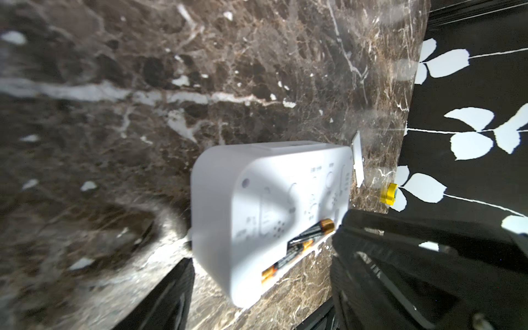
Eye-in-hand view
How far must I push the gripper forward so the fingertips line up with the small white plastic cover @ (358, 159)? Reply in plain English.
Something like 21.4 cm.

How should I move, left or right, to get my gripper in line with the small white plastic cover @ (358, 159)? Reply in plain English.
Easy: right.

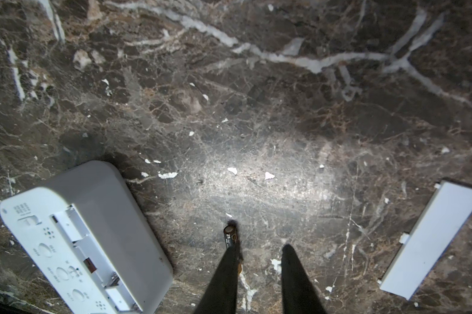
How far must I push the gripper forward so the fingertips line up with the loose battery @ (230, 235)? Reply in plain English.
Something like 5.3 cm.

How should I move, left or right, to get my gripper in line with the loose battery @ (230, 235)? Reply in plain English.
Easy: left.

